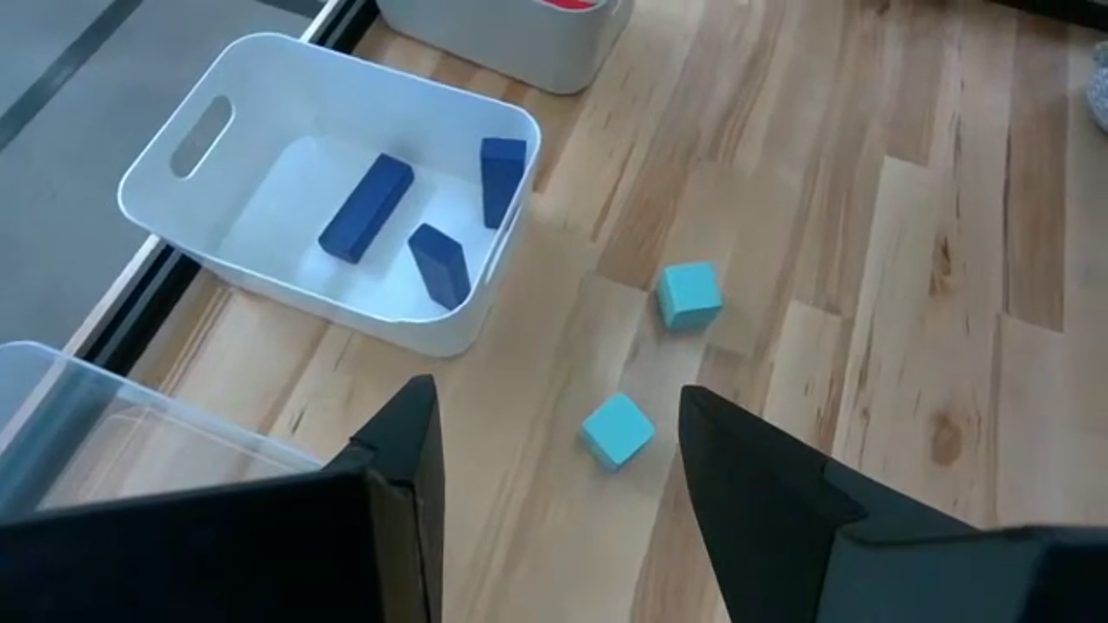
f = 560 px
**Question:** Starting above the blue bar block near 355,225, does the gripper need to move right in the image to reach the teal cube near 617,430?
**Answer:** yes

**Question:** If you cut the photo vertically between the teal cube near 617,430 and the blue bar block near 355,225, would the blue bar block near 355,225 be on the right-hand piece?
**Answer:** no

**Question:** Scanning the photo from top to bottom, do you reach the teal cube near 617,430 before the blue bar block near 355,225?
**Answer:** no

